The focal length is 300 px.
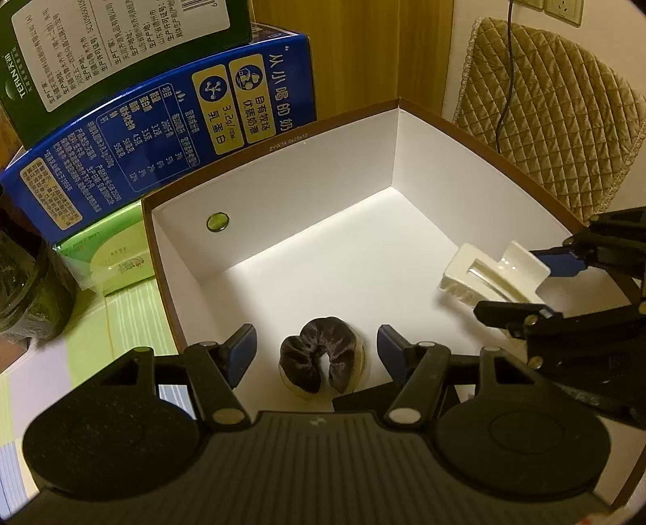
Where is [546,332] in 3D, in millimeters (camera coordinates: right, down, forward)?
(103, 33, 105)

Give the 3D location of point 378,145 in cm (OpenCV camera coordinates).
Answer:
(6.0, -11.1, 28.1)

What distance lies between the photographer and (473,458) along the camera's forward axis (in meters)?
0.043

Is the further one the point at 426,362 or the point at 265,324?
the point at 265,324

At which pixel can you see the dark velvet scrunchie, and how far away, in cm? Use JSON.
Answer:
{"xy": [323, 366], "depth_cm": 21.0}

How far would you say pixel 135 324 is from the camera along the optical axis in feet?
0.858

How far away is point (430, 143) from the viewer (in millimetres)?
250

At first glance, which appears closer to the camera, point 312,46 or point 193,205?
point 193,205

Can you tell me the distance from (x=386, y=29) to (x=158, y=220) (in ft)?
1.754

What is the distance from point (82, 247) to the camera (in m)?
0.219

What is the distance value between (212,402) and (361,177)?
0.272 m

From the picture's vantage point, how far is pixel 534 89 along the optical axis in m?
0.410

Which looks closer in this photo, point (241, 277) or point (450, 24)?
point (241, 277)

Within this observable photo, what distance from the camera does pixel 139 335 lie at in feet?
0.836

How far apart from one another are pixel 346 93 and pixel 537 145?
1.332 feet

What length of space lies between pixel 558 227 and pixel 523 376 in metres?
0.159

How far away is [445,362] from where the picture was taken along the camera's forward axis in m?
0.085

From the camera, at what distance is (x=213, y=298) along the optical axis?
0.269 m
